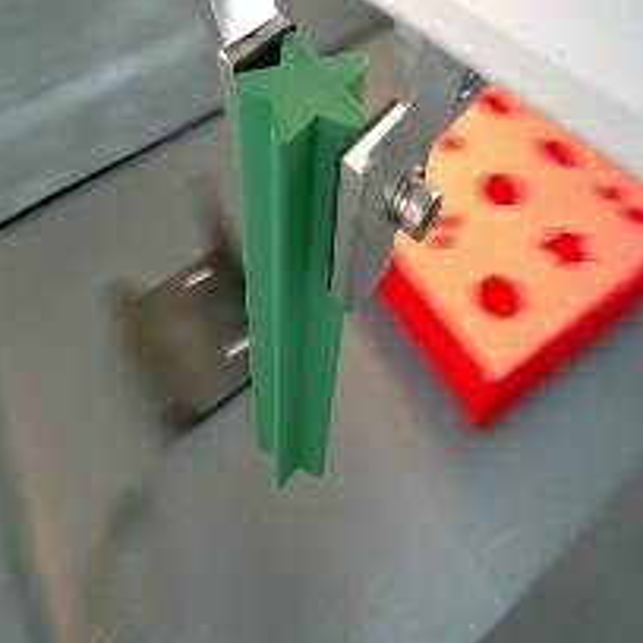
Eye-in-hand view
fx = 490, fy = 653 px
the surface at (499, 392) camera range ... 35.5cm
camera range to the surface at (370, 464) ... 36.4cm
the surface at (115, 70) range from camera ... 54.7cm
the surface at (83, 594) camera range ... 31.8cm
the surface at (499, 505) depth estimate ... 34.7cm
